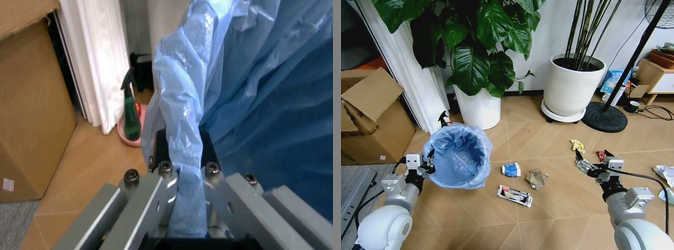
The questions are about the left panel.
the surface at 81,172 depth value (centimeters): 64.8
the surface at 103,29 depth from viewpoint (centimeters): 61.9
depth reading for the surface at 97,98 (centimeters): 68.7
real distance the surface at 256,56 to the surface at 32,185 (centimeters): 67.2
